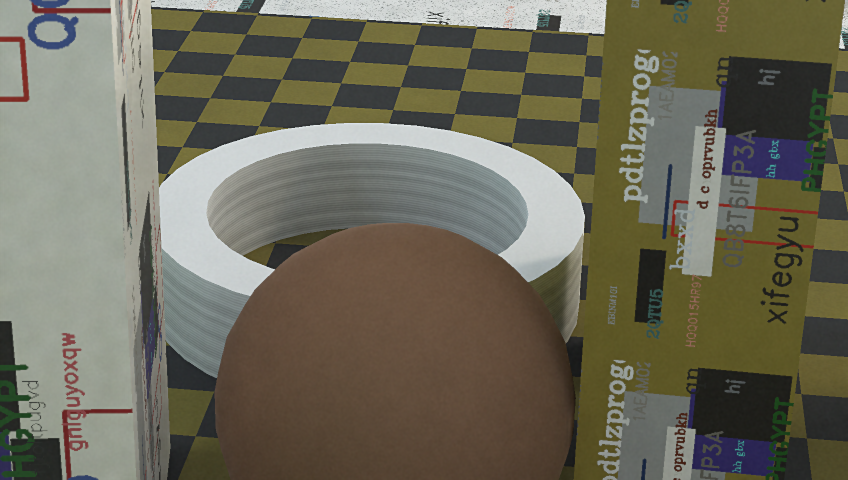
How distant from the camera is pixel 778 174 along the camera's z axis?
0.316 metres

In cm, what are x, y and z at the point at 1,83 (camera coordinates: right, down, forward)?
(-6.3, -2.3, 28.3)

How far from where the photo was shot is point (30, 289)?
29.9cm

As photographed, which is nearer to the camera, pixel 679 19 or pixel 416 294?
pixel 679 19

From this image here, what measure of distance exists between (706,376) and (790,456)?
0.075 metres

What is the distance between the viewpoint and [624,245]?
0.325 metres

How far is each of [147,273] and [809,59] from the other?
0.123 metres

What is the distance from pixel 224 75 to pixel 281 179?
11.6cm

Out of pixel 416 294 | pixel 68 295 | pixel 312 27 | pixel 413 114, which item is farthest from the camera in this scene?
pixel 312 27

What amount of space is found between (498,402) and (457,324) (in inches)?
0.59

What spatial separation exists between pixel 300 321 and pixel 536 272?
104 millimetres

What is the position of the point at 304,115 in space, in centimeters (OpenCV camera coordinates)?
(-3.5, -3.7, 56.0)

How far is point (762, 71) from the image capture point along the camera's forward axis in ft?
1.011

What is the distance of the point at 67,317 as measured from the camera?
302 millimetres

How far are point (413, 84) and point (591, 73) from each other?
0.057 metres

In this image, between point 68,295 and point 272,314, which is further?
point 272,314

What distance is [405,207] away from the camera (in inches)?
19.30

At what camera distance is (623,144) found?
317 mm

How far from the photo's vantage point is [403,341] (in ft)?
1.058

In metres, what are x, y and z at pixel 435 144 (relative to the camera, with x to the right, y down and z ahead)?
(0.003, -0.024, 0.484)

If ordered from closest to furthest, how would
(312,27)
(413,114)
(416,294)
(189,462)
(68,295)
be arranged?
(68,295)
(416,294)
(189,462)
(413,114)
(312,27)

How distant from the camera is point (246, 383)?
1.091 feet

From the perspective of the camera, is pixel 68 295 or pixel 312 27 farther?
pixel 312 27
